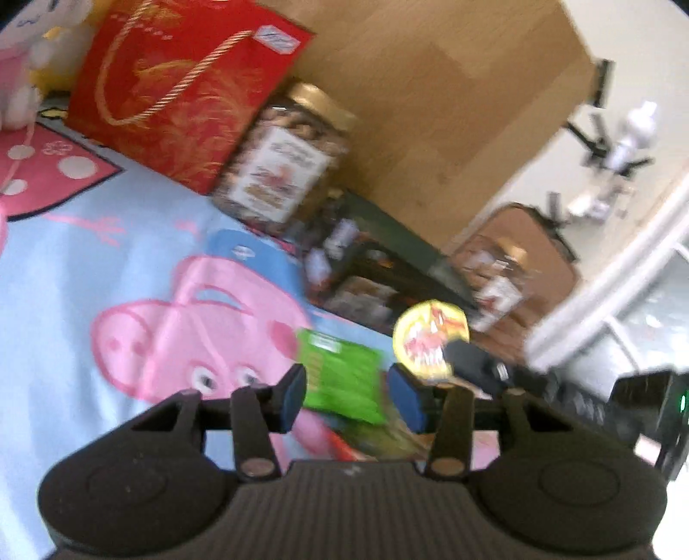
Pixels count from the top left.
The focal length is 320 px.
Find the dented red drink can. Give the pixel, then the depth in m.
This image doesn't seem to have a dented red drink can in it.
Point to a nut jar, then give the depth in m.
[283, 167], 0.278 m
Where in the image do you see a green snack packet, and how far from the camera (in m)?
[339, 379], 0.206 m
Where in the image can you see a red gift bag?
[180, 99]
